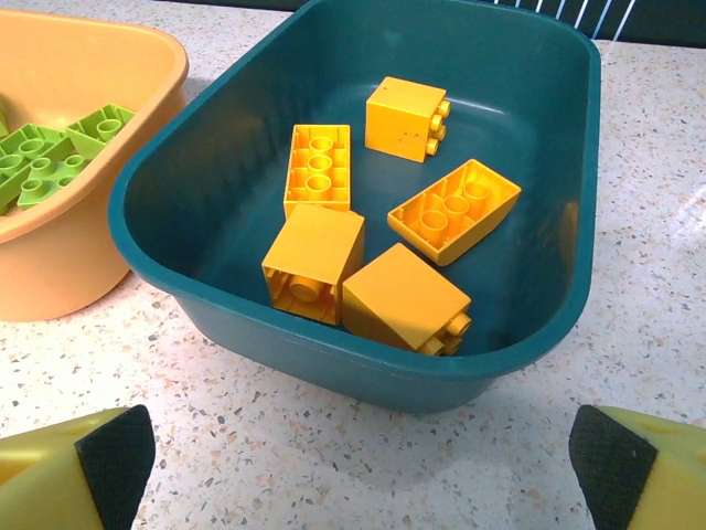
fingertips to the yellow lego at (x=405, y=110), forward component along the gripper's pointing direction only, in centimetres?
18.4 cm.
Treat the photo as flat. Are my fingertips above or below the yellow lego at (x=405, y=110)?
Below.
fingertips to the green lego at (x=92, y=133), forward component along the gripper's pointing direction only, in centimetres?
18.6 cm.
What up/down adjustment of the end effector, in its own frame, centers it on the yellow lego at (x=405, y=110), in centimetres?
Up 4.5 cm.
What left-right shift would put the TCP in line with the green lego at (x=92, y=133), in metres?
Left 0.153 m.
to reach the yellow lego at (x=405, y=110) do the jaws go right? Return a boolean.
True
